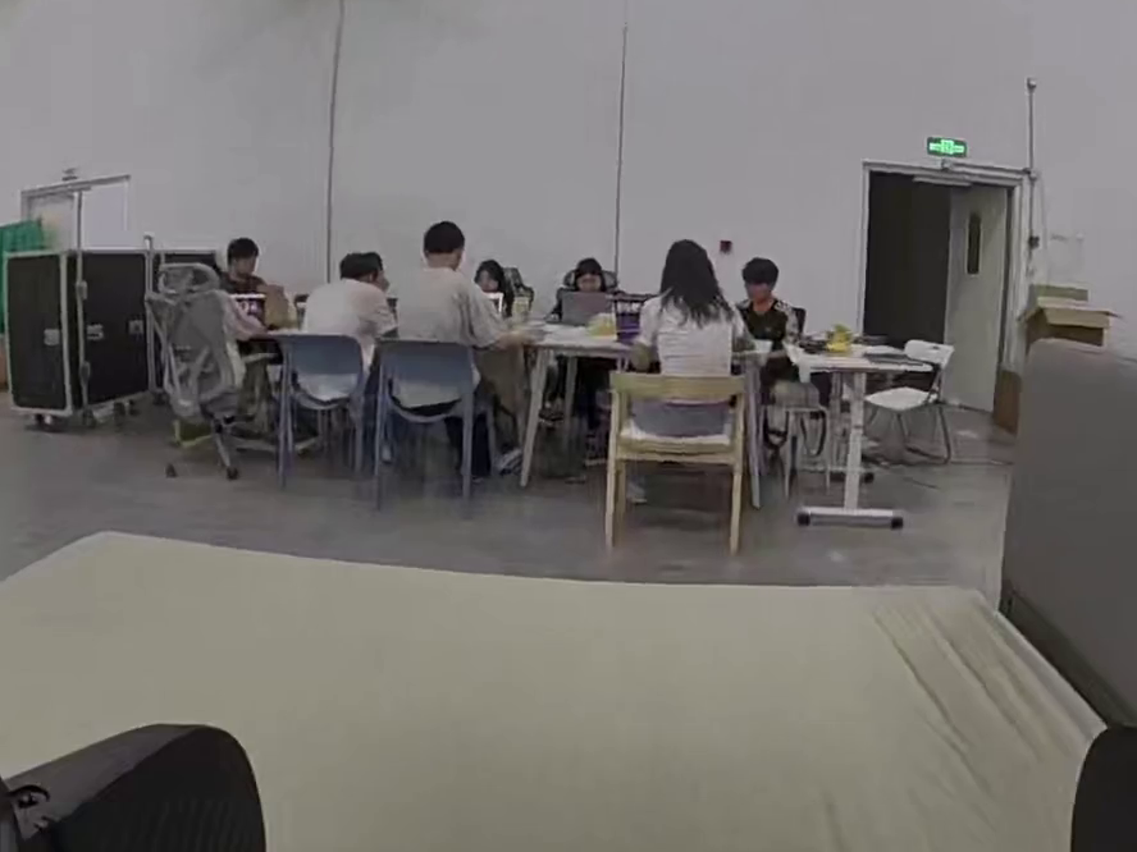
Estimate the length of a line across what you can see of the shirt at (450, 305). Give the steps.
True size ≈ 46.0 cm
Opposite edges: (398, 299), (499, 312)
Size in the image = √((499 - 398)² + (312 - 299)²) = 102 px
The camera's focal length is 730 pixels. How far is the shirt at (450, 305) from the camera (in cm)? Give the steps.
Distance from the camera = focal length × true size / size in the image = 730 × 46.0 / 102 = 329.2 cm
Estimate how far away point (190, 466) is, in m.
3.624
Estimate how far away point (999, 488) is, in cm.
393.2
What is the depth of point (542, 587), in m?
1.346
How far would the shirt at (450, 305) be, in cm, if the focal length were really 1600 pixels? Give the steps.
Distance from the camera = focal length × true size / size in the image = 1600 × 46.0 / 102 = 721.6 cm
